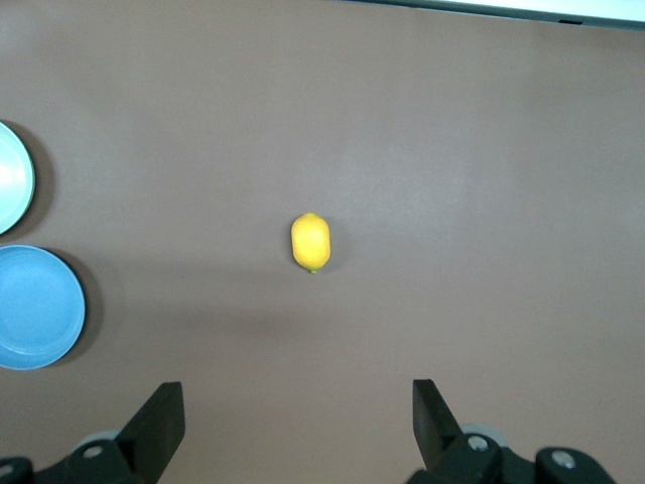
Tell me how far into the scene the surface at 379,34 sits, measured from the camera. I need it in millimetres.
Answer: 606
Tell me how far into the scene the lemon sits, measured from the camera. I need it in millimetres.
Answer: 566
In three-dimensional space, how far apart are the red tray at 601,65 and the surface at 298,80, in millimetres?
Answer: not in the image
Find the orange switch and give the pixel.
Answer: no orange switch visible
